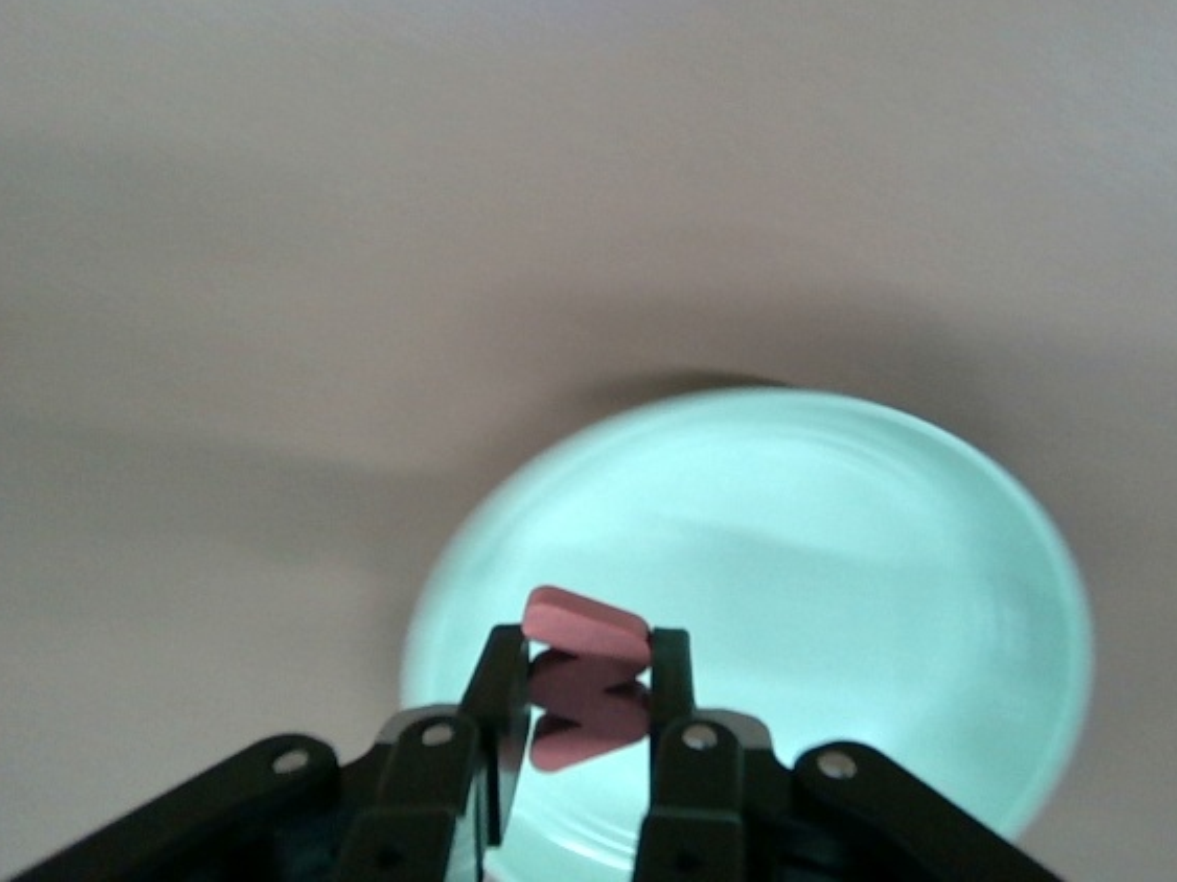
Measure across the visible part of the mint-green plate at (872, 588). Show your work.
Physical size ≈ 18.4 cm
Edge pixels: (471, 517), (1090, 651)
Size in pixels = √((1090 − 471)² + (651 − 517)²) = 633 px
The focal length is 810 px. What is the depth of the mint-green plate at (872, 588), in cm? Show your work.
Distance = focal length × physical size ÷ size in pixels = 810 × 18.4 ÷ 633 = 23.5 cm
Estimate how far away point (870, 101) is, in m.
0.213
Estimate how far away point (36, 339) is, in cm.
22.6
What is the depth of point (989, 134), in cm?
21.7
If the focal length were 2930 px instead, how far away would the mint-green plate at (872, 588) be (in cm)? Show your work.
Distance = focal length × physical size ÷ size in pixels = 2930 × 18.4 ÷ 633 = 85.2 cm
